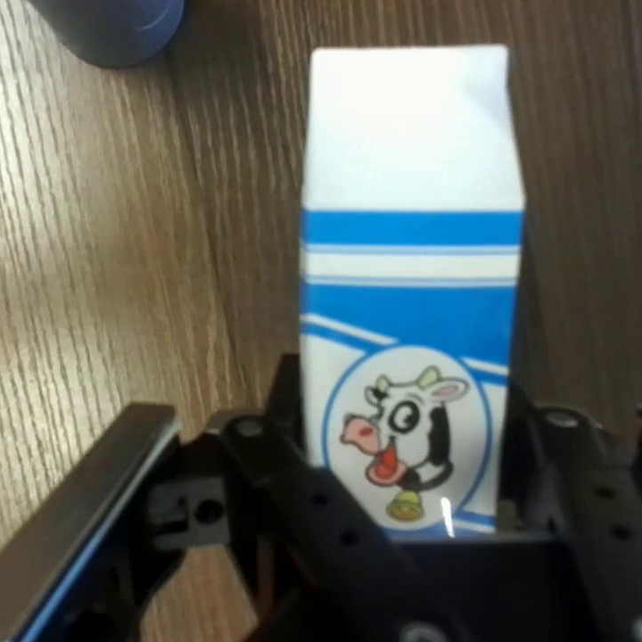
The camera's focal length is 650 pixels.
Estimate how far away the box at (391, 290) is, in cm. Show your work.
Physical size ~ 4.1 cm
Endpoints: (302, 288), (515, 294)
Size in pixels = sqrt((515 - 302)**2 + (294 - 288)**2) = 213 px
Depth = focal length * physical size / size in pixels = 650 * 4.1 / 213 = 12.5 cm
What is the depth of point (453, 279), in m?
0.125
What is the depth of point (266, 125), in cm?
20.8
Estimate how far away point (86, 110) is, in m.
0.205
